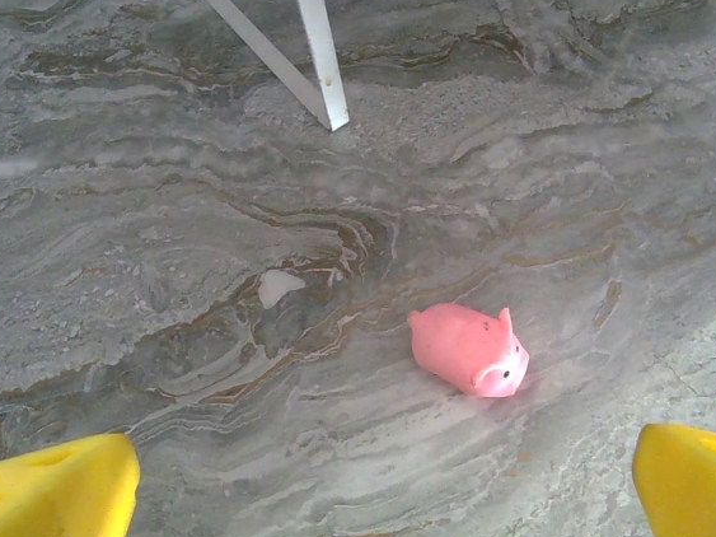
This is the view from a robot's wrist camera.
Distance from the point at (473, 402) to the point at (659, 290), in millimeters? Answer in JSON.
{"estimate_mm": 98}
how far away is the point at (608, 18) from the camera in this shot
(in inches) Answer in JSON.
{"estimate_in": 11.6}
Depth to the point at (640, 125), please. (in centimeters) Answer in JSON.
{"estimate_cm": 25.6}
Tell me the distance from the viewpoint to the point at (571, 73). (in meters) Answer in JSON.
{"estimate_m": 0.278}
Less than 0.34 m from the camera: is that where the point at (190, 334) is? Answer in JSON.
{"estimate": true}
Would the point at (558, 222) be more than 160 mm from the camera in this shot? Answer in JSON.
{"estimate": true}
